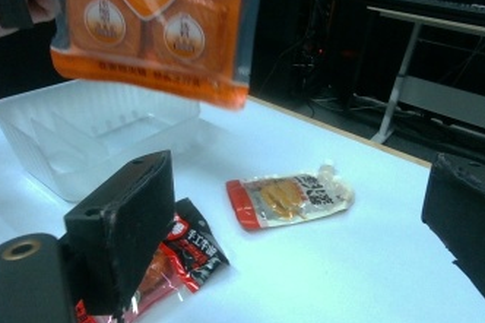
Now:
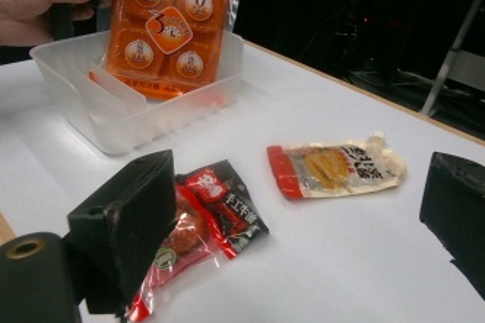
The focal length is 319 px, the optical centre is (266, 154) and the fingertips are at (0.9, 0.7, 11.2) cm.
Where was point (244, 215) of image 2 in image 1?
[205, 249]
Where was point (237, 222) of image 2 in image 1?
[198, 256]
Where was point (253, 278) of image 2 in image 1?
[216, 308]
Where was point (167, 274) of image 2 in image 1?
[132, 313]
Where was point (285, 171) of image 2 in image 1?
[243, 204]
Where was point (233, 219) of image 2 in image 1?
[194, 254]
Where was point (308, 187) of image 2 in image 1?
[265, 217]
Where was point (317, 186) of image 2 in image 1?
[273, 215]
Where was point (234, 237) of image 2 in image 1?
[196, 271]
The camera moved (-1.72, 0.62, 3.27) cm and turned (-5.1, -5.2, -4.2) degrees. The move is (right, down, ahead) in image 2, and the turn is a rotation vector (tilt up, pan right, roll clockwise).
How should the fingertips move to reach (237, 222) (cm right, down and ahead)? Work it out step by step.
In image 1: (198, 256)
Lens distortion: small
Without the rotation = (198, 256) rotated by (5.1, 5.2, 4.2) degrees = (223, 220)
Parallax in x = 223 - 237 = -14 px
Pixels from centre = 223 - 266 = -43 px
Depth = (focal length · move right - pixels from centre · move ahead) / parallax = (319 · (-1.72) - (-43) · 3.27) / (-14) = (-548.68 - (-140.61)) / (-14) = -408.07 / (-14) = 29.1 cm
Right of the camera = (x - centre x) · depth / focal length = (237 - 266) · 29.1 / 319 = -2.6 cm
Down from the camera = (y - centre y) · depth / focal length = (222 - 154) · 29.1 / 319 = 6.2 cm
From the fingertips = (right, down, depth) - fingertips = (-2.6, 6.2, 29.1) - (0.9, 0.7, 11.2) = (-3.5, 5.5, 17.9) cm
If I closed now, would that point be between the fingertips? no
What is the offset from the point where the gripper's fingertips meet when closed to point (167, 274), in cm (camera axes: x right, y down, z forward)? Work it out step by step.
In image 1: (132, 313)
Lens distortion: small
Without the rotation = (132, 313) rotated by (5.1, 5.2, 4.2) degrees = (160, 266)
Parallax in y = 266 - 274 = -8 px, too small to triangulate
Depth by eye ≈ 25.3 cm
Right of the camera = (x - centre x) · depth / focal length = (167 - 266) · 25.3 / 319 = -7.9 cm
Down from the camera = (y - centre y) · depth / focal length = (274 - 154) · 25.3 / 319 = 9.5 cm
From the fingertips = (right, down, depth) - fingertips = (-7.9, 9.5, 25.3) - (0.9, 0.7, 11.2) = (-8.8, 8.8, 14.1) cm
If I closed now, would that point be between the fingertips? no
